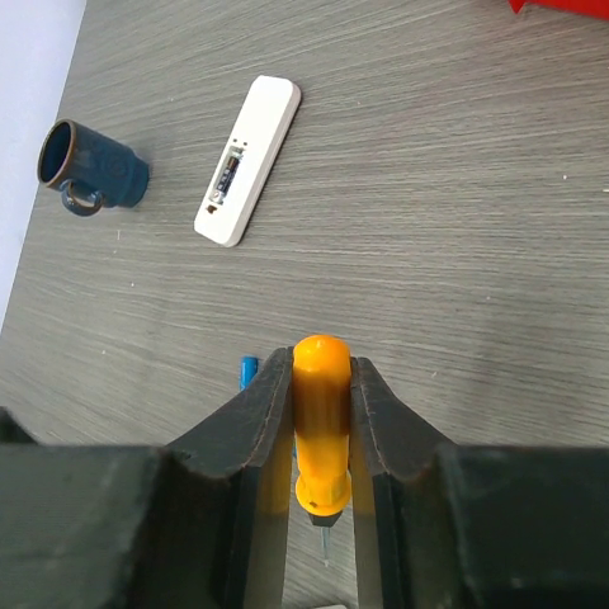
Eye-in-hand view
Operator: What's the span of the white remote along its longest direction?
(A) 13 cm
(B) 7 cm
Robot: (A)
Operator: closer to camera: the screwdriver or the white remote?
(A) the white remote
(B) the screwdriver
Robot: (B)
Operator: Estimate how far from the lens the blue battery is.
(A) 56 cm
(B) 21 cm
(C) 34 cm
Robot: (C)
